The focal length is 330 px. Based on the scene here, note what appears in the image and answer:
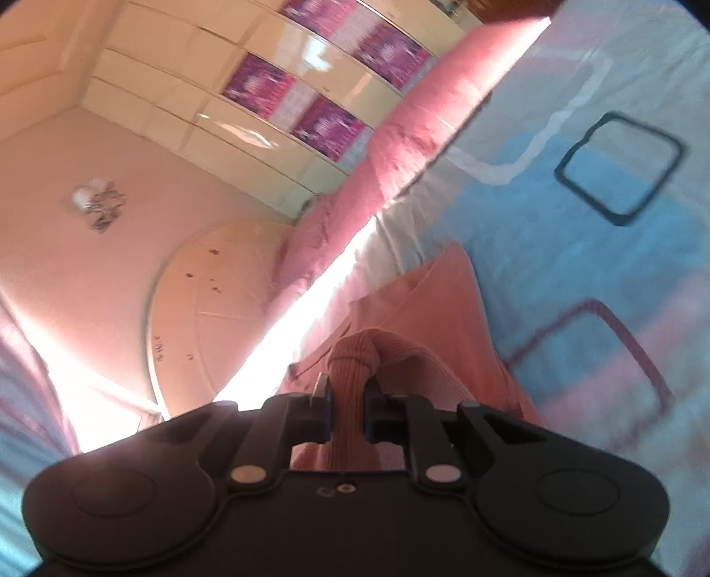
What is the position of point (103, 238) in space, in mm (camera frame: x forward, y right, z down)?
(1438, -1355, -356)

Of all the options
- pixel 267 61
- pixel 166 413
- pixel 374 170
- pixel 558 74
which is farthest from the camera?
pixel 267 61

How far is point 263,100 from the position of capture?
2136 mm

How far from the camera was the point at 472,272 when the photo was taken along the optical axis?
0.970ft

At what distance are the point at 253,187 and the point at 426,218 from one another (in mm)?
2511

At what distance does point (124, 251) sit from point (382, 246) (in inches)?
64.87

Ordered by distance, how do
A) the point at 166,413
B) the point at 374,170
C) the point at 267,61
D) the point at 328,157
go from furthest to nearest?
the point at 328,157 > the point at 267,61 > the point at 374,170 > the point at 166,413

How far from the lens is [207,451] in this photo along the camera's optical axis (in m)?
0.063

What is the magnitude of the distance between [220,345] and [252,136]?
1751mm

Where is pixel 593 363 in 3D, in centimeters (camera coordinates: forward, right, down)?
(17.2, 16.4, 4.1)

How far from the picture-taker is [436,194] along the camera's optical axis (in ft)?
1.372

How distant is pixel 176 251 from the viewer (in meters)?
1.772

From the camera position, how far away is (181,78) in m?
1.909

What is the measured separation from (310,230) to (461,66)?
4.271 ft

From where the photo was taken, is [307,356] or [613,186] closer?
[613,186]

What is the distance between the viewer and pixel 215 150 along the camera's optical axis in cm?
235.4

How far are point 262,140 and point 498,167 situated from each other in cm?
246.5

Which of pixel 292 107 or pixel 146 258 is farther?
pixel 292 107

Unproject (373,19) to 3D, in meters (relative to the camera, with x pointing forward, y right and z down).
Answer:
(1.752, 0.197, -2.087)

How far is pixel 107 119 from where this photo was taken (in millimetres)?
1997

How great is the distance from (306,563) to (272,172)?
9.179 feet

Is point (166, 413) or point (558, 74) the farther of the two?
point (166, 413)

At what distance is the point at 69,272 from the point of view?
1.165 m
